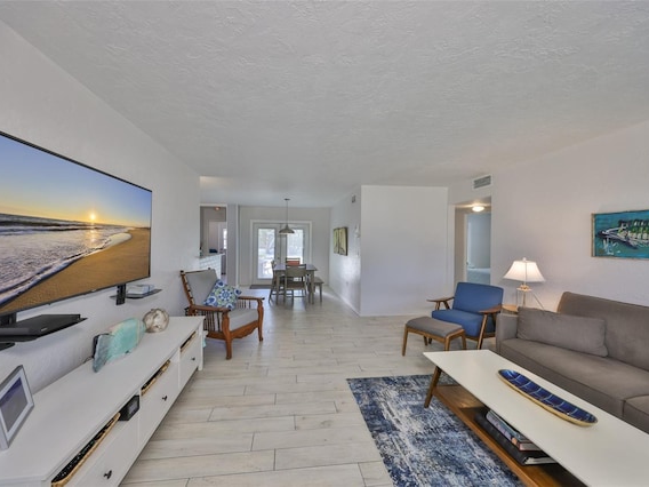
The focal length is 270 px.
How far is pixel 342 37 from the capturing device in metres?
1.36

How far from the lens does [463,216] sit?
18.9 feet

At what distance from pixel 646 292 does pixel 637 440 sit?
1.64 m

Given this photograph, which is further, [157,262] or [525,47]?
[157,262]

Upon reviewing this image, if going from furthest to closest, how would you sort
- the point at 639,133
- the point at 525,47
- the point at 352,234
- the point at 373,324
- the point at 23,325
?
the point at 352,234, the point at 373,324, the point at 639,133, the point at 525,47, the point at 23,325

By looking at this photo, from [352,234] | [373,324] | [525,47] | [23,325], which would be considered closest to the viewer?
[23,325]

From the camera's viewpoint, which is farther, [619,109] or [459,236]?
[459,236]

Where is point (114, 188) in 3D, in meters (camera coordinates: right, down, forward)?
(-1.57, -0.41, 1.94)

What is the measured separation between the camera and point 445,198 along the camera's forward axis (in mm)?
5114

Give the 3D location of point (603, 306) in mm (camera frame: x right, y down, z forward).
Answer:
(2488, 567, 2488)

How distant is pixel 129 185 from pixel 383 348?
129 inches

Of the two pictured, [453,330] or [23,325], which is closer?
[23,325]

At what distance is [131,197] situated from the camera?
7.10ft

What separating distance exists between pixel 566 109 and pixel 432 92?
3.79 feet

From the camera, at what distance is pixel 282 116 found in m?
2.18

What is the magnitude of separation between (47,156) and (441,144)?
3147mm

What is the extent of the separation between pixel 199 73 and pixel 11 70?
2.84 feet

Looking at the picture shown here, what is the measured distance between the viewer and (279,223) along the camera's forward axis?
8056 millimetres

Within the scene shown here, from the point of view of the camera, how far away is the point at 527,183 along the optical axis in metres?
3.47

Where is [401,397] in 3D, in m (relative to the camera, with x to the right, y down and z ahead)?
(0.68, 1.37, 2.42)

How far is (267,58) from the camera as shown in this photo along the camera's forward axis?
1.50 m

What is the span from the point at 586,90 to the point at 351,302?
14.8 ft

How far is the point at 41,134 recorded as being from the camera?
140 cm
